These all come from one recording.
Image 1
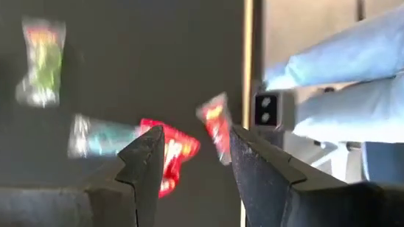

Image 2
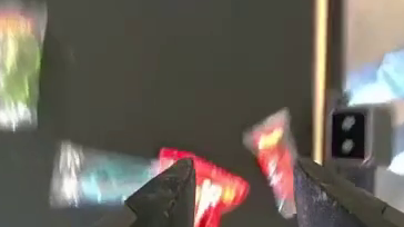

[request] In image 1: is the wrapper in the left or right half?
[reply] left
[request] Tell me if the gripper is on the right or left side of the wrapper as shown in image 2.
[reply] right
